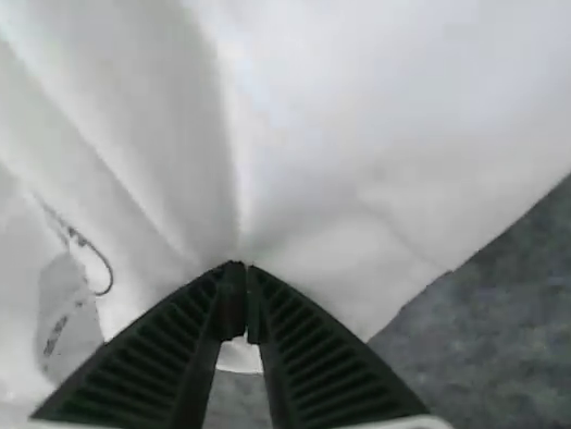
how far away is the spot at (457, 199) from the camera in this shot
10.8 cm from the camera.
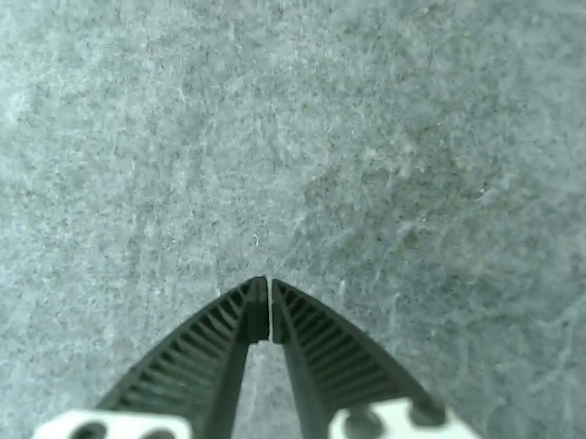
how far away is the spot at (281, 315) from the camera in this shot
11.2 cm from the camera.
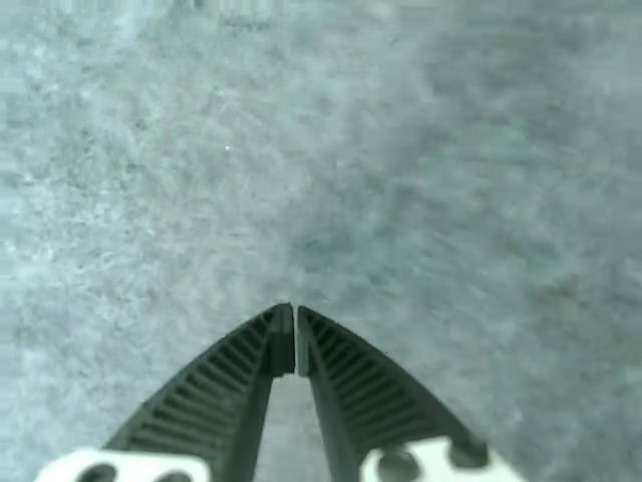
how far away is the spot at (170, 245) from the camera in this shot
13.1 cm from the camera.
